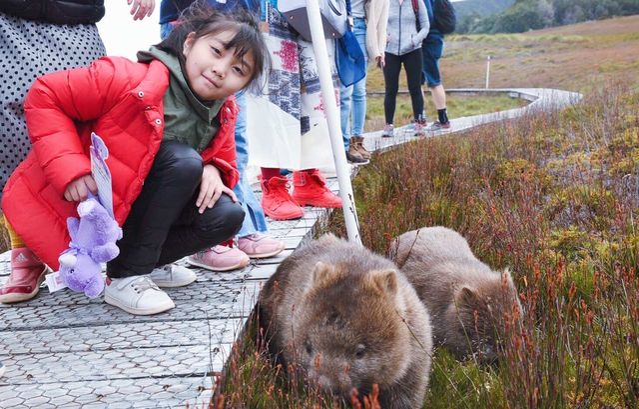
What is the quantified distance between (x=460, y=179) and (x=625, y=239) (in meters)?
2.40

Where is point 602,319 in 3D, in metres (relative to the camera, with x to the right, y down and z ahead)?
(1.20, 0.49, 2.90)

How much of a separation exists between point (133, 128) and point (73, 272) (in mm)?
708

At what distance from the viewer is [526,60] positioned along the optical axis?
47656 mm

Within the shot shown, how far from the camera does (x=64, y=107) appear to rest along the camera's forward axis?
301 centimetres

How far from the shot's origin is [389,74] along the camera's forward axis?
995 cm

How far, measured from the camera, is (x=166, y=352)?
2.70 metres

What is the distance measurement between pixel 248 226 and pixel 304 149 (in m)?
1.03

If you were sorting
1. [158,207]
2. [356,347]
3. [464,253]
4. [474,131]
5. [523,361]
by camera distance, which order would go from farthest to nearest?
[474,131] → [464,253] → [158,207] → [356,347] → [523,361]

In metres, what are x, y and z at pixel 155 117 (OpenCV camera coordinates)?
(-0.73, -0.38, 3.01)

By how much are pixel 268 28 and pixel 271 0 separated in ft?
0.67

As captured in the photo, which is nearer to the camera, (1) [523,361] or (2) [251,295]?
(1) [523,361]

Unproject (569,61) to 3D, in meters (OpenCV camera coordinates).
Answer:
(15.39, -8.79, 41.97)

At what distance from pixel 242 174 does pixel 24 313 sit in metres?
1.56

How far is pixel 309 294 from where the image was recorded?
117 inches

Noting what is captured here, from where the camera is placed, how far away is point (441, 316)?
12.6 ft

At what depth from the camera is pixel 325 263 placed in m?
3.04

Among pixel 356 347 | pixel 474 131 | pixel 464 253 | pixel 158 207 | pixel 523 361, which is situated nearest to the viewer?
pixel 523 361

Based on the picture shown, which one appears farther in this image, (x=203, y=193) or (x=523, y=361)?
(x=203, y=193)

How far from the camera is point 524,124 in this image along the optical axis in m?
9.98

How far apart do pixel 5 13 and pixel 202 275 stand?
1654mm

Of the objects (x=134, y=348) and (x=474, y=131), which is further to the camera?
(x=474, y=131)

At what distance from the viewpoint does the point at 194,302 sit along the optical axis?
335 cm
